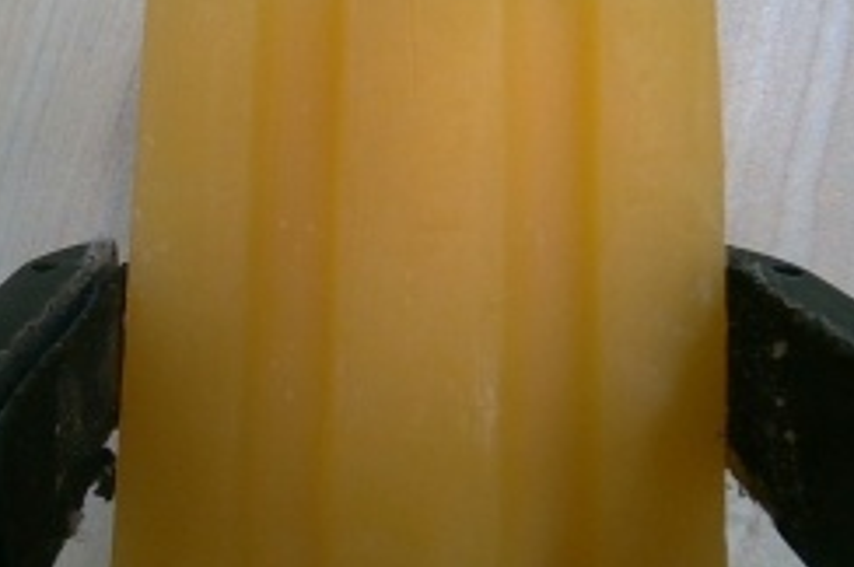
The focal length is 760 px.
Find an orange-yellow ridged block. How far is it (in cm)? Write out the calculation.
Pixel: (418, 253)
Opposite edges: (131, 299), (722, 299)
Apparent size = 722 - 131 = 591 px
True size ≈ 5.9 cm
Depth = focal length · true size / apparent size = 760 · 5.9 / 591 = 7.6 cm
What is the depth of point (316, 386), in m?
0.07
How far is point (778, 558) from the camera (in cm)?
11.3
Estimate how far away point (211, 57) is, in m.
0.08
